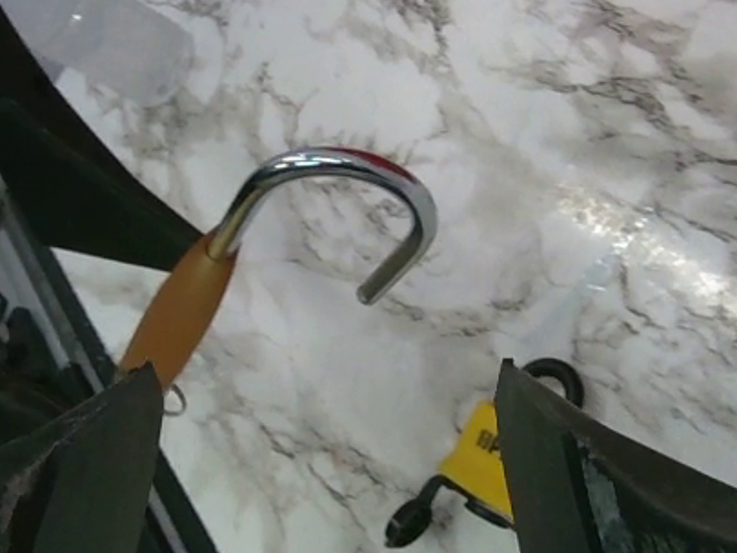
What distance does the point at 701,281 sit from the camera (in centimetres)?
27.1

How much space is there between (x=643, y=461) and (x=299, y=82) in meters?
0.38

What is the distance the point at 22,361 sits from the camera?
53.2 cm

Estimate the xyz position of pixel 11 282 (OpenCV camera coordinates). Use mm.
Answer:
(-301, 5, 595)

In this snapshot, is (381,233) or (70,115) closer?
(70,115)

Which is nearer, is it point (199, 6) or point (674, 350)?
point (674, 350)

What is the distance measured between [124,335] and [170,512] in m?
0.13

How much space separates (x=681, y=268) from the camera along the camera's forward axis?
277mm

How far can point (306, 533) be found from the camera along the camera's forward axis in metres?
0.35

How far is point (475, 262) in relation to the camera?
332 millimetres

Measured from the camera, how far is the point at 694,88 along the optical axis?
11.49 inches

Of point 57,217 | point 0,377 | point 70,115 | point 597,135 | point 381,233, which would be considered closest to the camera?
point 0,377

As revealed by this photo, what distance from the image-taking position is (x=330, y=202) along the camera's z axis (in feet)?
1.30

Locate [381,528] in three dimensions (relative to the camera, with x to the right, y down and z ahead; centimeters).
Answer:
(0.6, 11.6, 32.6)

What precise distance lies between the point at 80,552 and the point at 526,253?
0.25 m

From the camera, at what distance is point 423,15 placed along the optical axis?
1.282 ft

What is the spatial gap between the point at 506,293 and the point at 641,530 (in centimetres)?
24.8

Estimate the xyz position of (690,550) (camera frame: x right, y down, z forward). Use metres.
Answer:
(0.029, 0.024, 0.063)

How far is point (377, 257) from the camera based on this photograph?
1.203 ft

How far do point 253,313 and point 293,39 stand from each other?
176 mm

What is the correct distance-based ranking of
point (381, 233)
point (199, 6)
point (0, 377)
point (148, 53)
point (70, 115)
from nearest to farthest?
point (0, 377)
point (70, 115)
point (381, 233)
point (148, 53)
point (199, 6)

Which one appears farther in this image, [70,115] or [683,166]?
[683,166]

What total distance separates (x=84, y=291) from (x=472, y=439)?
353mm
